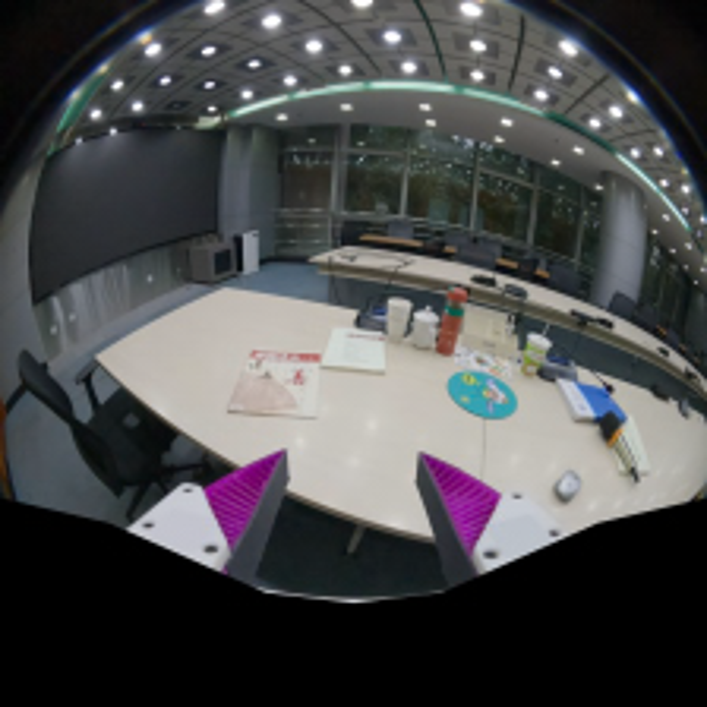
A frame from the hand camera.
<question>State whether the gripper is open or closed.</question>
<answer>The gripper is open.</answer>
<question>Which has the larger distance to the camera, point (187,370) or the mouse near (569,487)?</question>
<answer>point (187,370)</answer>
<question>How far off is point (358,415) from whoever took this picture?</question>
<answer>about 631 mm</answer>
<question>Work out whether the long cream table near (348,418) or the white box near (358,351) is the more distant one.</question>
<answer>the white box</answer>
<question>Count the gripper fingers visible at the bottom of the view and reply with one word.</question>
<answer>Two</answer>
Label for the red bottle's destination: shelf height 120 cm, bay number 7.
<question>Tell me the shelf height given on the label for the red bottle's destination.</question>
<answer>The shelf height on the label is 120 cm.</answer>
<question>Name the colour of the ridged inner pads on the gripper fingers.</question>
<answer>Bright purple or magenta</answer>
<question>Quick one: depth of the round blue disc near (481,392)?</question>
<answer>about 723 mm</answer>
